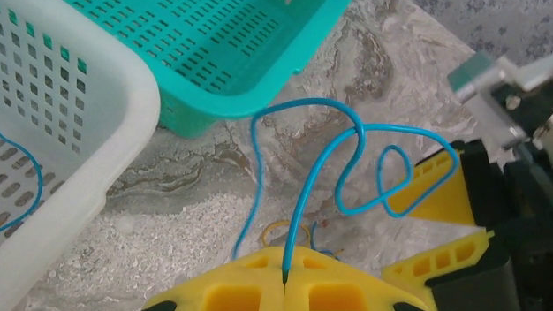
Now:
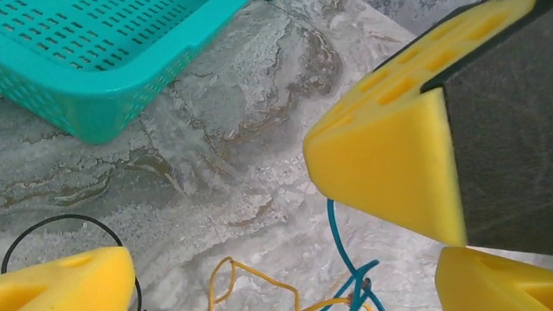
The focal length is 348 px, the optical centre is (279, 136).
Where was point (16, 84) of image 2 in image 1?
hidden
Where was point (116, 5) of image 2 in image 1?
[194, 3]
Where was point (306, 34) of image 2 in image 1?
[360, 36]
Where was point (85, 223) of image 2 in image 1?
[184, 208]
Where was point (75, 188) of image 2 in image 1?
[174, 176]
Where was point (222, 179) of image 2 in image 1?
[291, 175]
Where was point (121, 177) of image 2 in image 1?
[209, 168]
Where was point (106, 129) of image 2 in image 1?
[203, 128]
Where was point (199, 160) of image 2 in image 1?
[271, 156]
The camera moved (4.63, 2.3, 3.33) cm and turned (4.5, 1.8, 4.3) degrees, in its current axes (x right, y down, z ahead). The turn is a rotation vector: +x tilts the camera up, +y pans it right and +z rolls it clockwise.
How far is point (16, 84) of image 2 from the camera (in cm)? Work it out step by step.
Same point in image 1: hidden, so can't triangulate
Estimated depth ≈ 19.1 cm
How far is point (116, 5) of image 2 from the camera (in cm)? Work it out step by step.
Same point in image 1: (194, 3)
Lens distortion: small
Corrected for the turn = (194, 3) rotated by (-4.5, -1.8, -4.3) degrees = (176, 39)
Shift in x = 176 − 116 = 60 px
Pixels from centre = 176 − 279 = -103 px
Depth = (focal length × move right − pixels from centre × move ahead) ÷ shift = (348 × 4.63 − (-103) × 3.33) ÷ 60 = (1611.24 − (-342.99)) ÷ 60 = 1954.23 ÷ 60 = 32.6 cm
